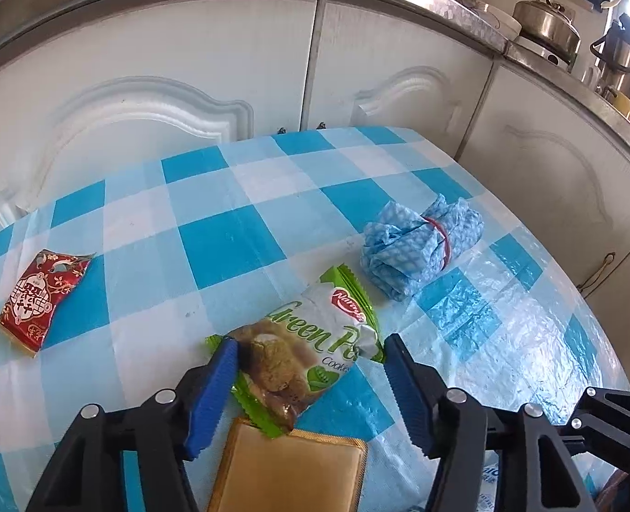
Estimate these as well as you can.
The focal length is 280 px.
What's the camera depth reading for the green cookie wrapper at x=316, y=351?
4 inches or so.
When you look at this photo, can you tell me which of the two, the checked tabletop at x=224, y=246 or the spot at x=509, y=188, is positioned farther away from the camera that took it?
The more distant is the spot at x=509, y=188.
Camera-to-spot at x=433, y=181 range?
Close to 11 inches.
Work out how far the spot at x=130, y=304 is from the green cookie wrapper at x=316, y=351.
Roughly 4 inches.
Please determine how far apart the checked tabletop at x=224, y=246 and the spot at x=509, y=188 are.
About 22 inches.
